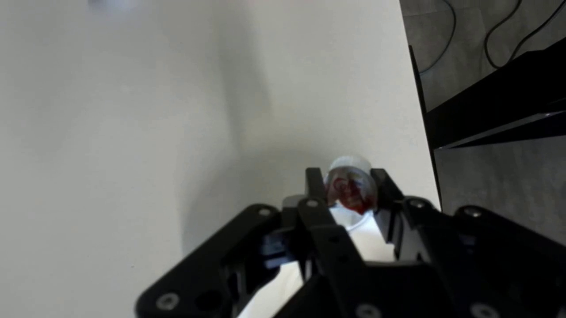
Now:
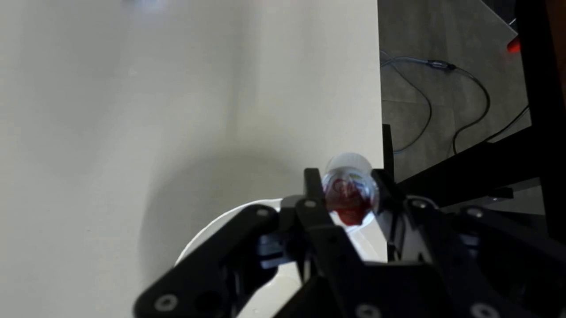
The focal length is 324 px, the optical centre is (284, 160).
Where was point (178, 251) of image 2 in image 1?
hidden
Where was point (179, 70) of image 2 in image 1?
[173, 73]
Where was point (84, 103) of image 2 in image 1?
[87, 136]
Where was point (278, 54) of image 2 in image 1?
[278, 26]
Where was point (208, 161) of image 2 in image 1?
[230, 170]
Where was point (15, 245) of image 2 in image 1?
[69, 295]
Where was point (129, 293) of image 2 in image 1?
hidden
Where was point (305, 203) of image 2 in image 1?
on the gripper
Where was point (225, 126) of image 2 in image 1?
[239, 127]
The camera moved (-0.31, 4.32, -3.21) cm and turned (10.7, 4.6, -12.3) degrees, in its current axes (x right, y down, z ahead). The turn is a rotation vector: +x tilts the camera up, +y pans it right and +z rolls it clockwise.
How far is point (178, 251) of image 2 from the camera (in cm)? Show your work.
Same point in image 1: hidden, so can't triangulate
Depth ≈ 26.5 cm
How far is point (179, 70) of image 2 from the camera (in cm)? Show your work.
Same point in image 1: (173, 73)
Lens distortion: small
With the camera's turn undone = (173, 73) rotated by (-10.7, -4.6, 12.3) degrees = (163, 110)
Shift in y = 110 - 70 = 40 px
Pixels from centre = 110 - 160 = -50 px
Depth = (focal length · move down - pixels from centre · move ahead) / shift = (324 · 4.32 - (-50) · (-3.21)) / 40 = (1399.68 - 160.5) / 40 = 1239.18 / 40 = 31.0 cm
